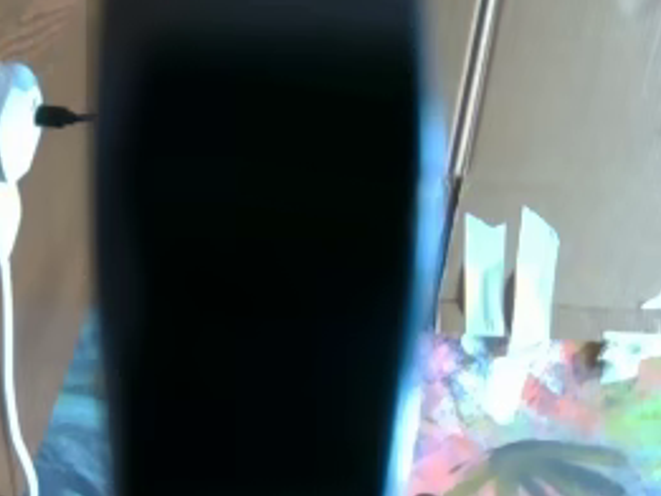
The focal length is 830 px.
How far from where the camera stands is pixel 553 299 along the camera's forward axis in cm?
111.3

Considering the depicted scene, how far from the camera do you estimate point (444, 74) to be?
0.943 m

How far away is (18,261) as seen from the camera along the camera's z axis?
2.157 feet

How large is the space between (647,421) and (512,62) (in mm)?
594

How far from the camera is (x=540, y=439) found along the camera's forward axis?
1.241 m

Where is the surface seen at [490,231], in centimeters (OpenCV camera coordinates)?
(19.4, -2.2, 105.3)

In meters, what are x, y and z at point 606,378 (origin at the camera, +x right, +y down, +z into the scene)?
(0.375, 0.178, 1.191)

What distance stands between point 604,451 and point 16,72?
1.070 m

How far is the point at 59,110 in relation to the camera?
46.9 centimetres

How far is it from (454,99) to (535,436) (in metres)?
0.543

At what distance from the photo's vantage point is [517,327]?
113.2cm

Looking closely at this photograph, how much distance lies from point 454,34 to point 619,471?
73.4 cm

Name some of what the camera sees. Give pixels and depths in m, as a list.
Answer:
- phone (262,208): 0.047 m

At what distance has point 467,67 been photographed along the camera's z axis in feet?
3.088

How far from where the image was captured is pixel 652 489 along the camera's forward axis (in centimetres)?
131.0
